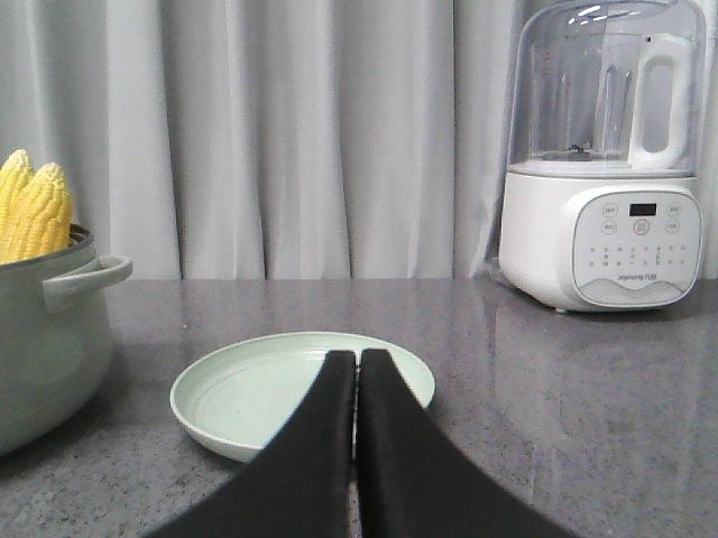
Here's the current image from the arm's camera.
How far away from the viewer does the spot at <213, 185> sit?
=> 32.2 inches
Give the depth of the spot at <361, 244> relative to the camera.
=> 33.1 inches
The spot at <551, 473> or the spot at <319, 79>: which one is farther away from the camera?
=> The spot at <319, 79>
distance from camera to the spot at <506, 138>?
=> 31.2 inches
